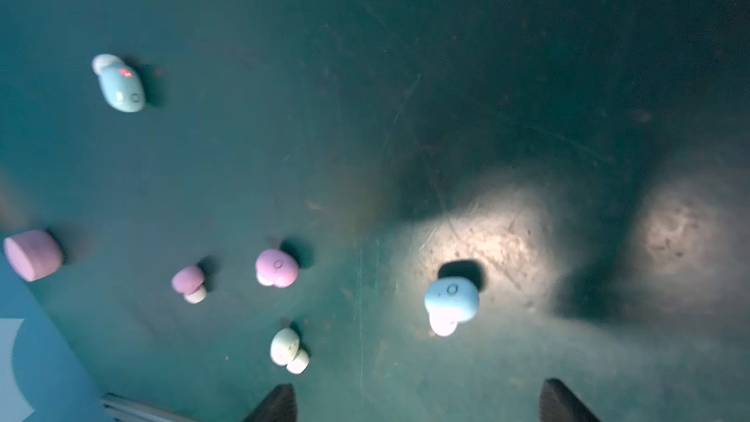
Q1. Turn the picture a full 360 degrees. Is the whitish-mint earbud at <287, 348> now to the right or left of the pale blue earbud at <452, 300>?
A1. Left.

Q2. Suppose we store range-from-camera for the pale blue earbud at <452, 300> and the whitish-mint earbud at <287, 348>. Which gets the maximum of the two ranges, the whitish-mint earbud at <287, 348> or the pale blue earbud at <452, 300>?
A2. The whitish-mint earbud.

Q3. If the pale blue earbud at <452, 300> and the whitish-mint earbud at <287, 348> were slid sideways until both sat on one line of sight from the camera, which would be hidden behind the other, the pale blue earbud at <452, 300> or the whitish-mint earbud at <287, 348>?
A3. The whitish-mint earbud.

